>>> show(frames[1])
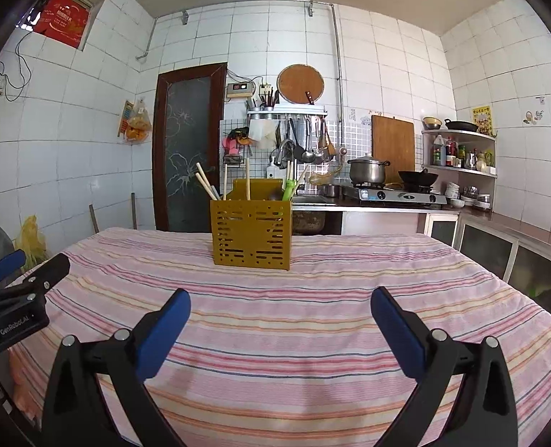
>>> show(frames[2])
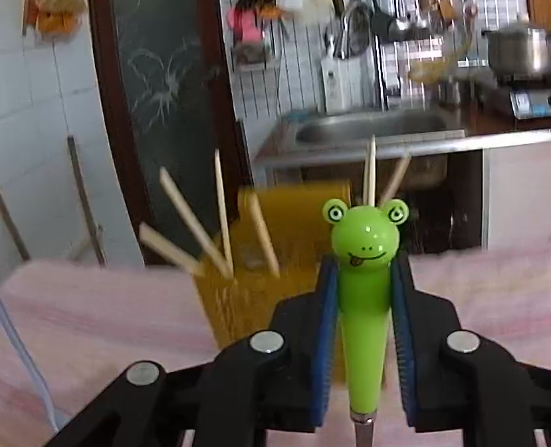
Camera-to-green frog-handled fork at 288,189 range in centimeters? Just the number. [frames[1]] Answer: 44.0
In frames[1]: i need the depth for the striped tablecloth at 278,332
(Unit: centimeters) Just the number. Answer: 23.5
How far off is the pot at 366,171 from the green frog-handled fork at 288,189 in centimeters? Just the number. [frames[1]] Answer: 100.8
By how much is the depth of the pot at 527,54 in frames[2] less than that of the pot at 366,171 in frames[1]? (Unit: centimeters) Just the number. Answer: 30.6
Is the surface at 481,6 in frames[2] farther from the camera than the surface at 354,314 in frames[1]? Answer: yes
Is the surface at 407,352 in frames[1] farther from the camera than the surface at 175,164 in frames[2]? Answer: no
